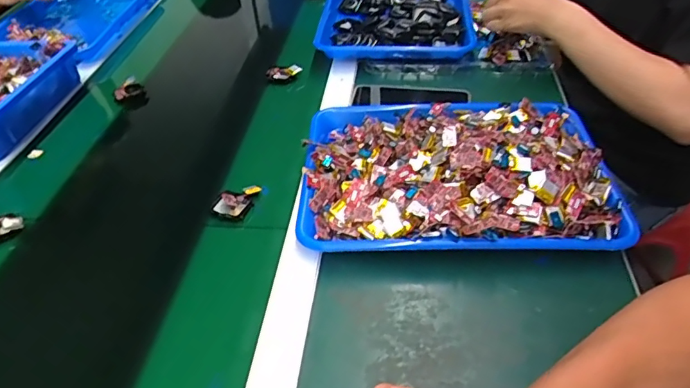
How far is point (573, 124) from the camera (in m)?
0.534
